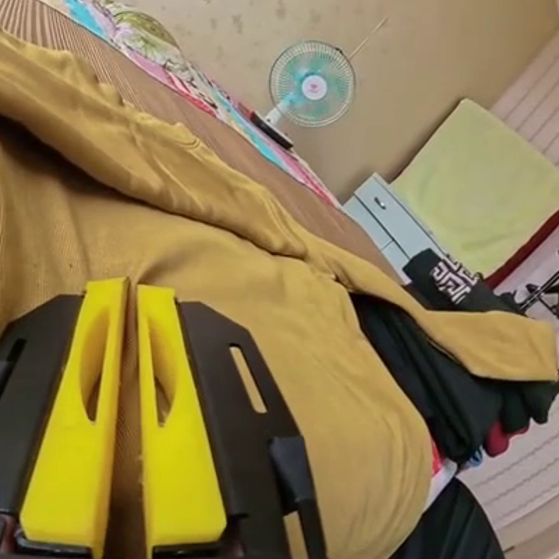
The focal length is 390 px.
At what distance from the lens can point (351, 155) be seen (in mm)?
2942

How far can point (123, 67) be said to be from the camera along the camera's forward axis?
744 mm

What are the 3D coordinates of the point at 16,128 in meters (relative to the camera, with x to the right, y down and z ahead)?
(-0.154, -0.098, 0.192)

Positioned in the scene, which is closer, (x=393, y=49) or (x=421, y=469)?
(x=421, y=469)

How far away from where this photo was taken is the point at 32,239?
168 millimetres

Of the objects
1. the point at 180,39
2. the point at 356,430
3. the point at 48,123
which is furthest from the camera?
the point at 180,39

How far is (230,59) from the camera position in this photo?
1972 millimetres

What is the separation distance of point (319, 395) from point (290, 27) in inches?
88.25

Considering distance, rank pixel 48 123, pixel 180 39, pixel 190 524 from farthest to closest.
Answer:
pixel 180 39, pixel 48 123, pixel 190 524

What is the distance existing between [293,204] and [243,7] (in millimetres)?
1428

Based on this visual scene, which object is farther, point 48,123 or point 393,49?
point 393,49

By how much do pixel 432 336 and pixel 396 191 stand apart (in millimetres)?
2786

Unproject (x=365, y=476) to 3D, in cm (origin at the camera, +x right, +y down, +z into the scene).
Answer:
(8.4, 16.3, 32.1)

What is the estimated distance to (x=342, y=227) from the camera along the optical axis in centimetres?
148.5

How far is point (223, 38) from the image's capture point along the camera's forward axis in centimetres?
186.5

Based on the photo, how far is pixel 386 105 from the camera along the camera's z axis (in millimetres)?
2753

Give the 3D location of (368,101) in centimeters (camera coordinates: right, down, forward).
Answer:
(68.3, -120.7, 264.5)

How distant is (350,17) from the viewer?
212.1 centimetres

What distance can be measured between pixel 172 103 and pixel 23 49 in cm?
53.2

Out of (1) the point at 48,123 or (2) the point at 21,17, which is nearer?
(1) the point at 48,123

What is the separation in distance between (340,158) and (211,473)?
9.919 ft

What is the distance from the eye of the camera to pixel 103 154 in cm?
24.4

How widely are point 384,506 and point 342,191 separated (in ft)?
9.841
